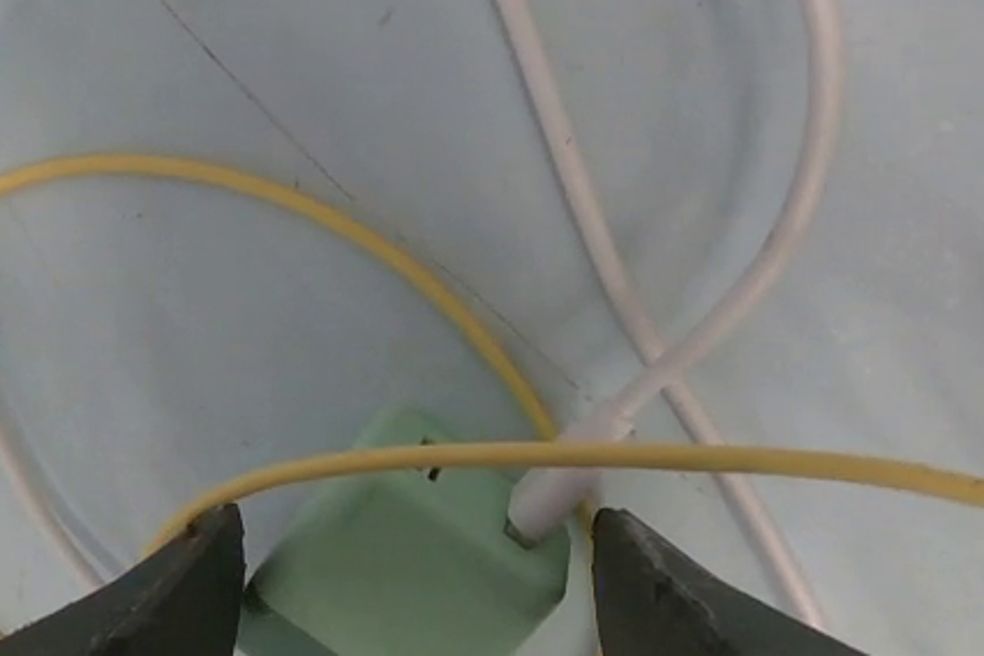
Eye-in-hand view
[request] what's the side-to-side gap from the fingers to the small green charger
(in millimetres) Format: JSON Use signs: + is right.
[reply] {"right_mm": -3}
